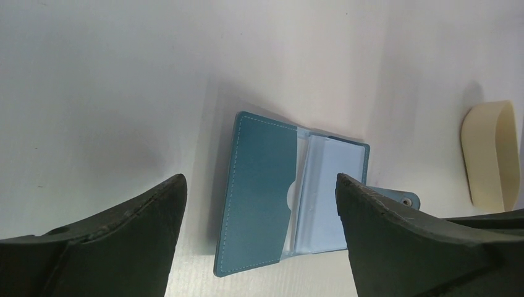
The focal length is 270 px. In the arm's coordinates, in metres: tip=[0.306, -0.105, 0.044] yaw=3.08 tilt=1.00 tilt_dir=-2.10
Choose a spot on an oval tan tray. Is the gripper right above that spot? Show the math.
Oval tan tray: pixel (490, 145)
Going straight down, the gripper lands at: (240, 177)
Offset right in the image ≈ 0.397 m
Offset up in the image ≈ 0.013 m
Image right, in the arm's axes = (cos(yaw), sin(yaw)) = (cos(3.08), sin(3.08)) = (-0.998, 0.062)
Image up, in the arm's axes = (-sin(yaw), cos(yaw)) = (-0.062, -0.998)
Move = offset right * image right + offset up * image up = 0.397 * (-0.998, 0.062) + 0.013 * (-0.062, -0.998) = (-0.397, 0.012) m
New position = tip + move = (0.306, -0.105) + (-0.397, 0.012) = (-0.091, -0.093) m
Length of the move = sqrt((-0.397)^2 + 0.012^2) = 0.397 m
Lined up (within 0.02 m)? 0.397 >= 0.02, so no
